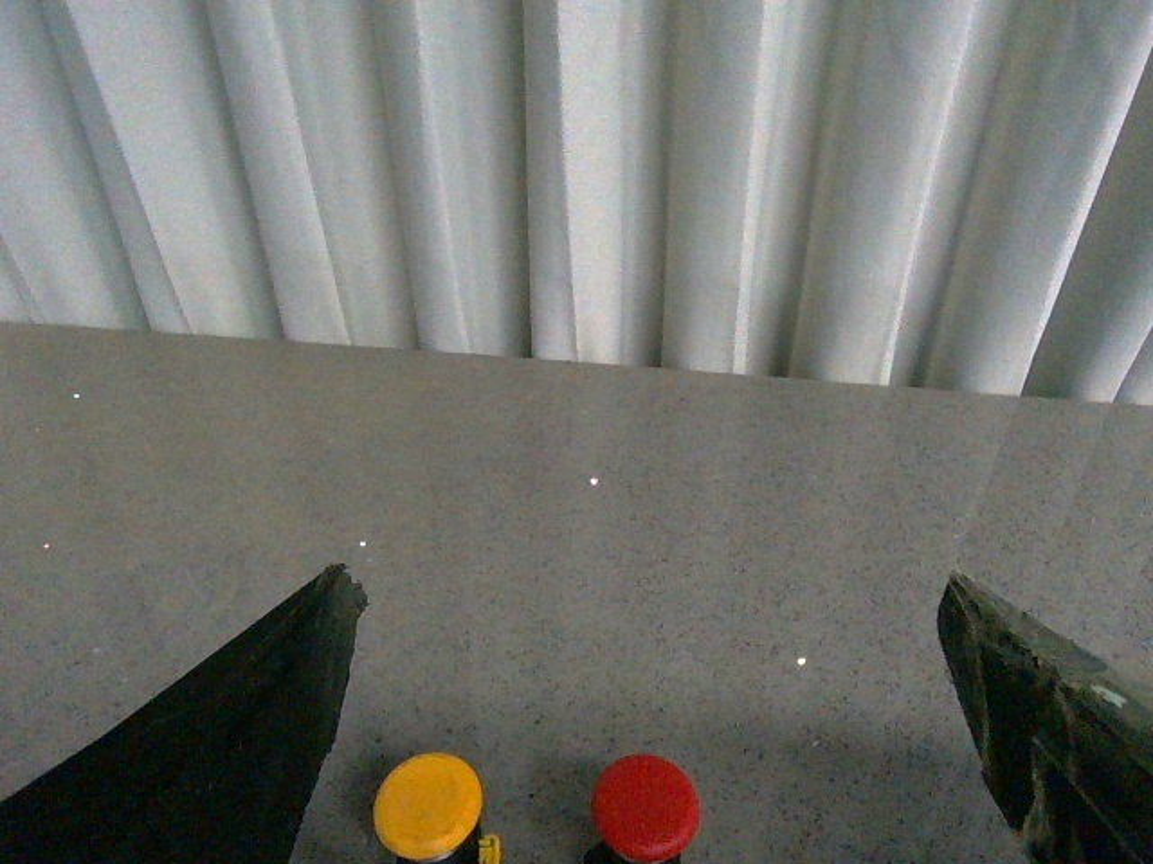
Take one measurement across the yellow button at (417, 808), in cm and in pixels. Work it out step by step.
Physical size ≈ 3.7 cm
Edge pixels: (373, 808), (481, 808)
Size in the image = 481 - 373 = 108 px
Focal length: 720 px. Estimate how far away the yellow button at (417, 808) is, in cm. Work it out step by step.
Depth = focal length * physical size / size in the image = 720 * 3.7 / 108 = 24.7 cm
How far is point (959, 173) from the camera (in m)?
0.57
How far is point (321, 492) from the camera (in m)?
0.53
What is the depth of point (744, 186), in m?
0.58
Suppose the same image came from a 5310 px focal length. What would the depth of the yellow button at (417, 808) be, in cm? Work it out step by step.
Depth = focal length * physical size / size in the image = 5310 * 3.7 / 108 = 181.9 cm
